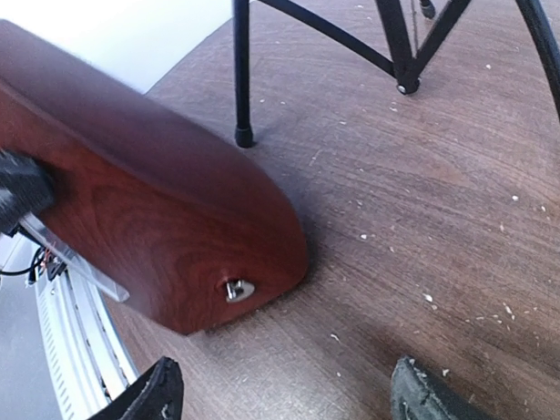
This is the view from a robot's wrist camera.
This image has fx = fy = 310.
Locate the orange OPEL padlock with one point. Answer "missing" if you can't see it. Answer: missing
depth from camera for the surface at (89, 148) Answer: 3.5 in
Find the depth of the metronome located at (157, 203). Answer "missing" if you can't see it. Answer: 4.5 in
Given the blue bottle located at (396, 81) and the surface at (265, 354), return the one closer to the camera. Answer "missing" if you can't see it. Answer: missing
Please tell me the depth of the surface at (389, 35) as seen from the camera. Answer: 8.0 in
